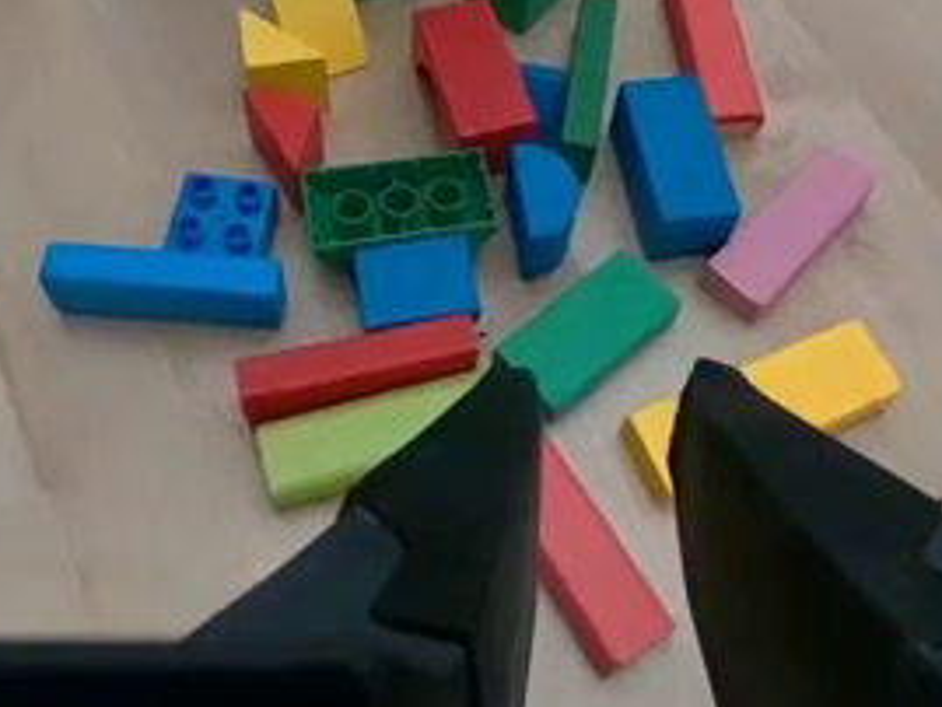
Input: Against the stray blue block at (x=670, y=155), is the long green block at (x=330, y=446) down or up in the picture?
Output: down
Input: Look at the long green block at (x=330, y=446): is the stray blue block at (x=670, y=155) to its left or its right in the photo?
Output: right
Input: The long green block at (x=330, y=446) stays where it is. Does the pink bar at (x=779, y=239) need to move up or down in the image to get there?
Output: down
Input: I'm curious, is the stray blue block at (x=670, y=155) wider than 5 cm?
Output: No
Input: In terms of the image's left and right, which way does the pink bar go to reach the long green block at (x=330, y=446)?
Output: left
